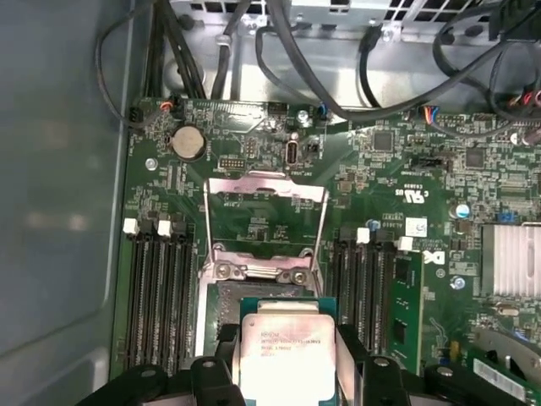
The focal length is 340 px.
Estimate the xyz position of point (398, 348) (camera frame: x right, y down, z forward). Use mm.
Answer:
(73, 79, 186)

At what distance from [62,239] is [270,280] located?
11.3cm

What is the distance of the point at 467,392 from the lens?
0.308ft

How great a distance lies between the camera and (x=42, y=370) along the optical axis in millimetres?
149

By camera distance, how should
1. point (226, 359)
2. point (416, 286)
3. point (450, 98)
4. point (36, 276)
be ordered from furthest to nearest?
point (450, 98) > point (416, 286) > point (36, 276) > point (226, 359)

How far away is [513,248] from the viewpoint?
19.4 cm

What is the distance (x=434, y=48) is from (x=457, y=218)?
0.346ft

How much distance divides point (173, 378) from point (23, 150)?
102mm

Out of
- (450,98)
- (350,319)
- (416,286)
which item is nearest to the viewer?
(416,286)

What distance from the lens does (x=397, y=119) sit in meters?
0.213

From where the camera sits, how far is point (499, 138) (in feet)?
0.690

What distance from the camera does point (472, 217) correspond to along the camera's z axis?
0.680 feet

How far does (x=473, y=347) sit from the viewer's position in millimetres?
179

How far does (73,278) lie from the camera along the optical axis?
16.9 centimetres

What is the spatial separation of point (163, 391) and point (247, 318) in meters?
0.058

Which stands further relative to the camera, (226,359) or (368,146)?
(368,146)

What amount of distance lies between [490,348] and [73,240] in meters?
0.217

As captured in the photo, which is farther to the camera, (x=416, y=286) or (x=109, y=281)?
(x=109, y=281)

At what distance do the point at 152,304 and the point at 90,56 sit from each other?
144 millimetres

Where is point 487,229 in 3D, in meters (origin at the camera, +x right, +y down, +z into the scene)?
(0.133, 0.014, 0.202)

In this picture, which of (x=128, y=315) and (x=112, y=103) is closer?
(x=112, y=103)

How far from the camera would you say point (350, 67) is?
0.750 feet

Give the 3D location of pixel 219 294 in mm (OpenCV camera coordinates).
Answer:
(-30, 54, 205)
